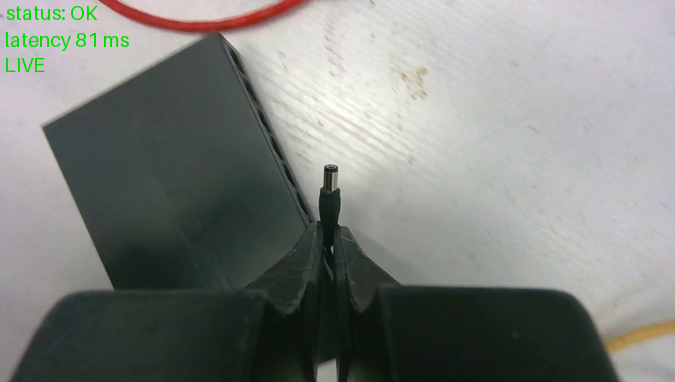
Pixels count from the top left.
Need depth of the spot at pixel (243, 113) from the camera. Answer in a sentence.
The camera is 0.155 meters from the spot at pixel (243, 113).
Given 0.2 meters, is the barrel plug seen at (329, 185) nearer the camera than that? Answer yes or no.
yes
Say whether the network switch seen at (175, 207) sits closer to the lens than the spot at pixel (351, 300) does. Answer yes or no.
no
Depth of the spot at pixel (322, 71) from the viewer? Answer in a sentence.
The depth is 0.175 meters.
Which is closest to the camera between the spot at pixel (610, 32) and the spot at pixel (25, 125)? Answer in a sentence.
That's the spot at pixel (610, 32).
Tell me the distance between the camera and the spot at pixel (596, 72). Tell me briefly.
Roughly 0.160 meters from the viewpoint.
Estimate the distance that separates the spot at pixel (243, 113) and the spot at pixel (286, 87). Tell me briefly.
Best guess: 0.033 meters.
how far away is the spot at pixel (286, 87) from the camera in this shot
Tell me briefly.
Roughly 0.177 meters.
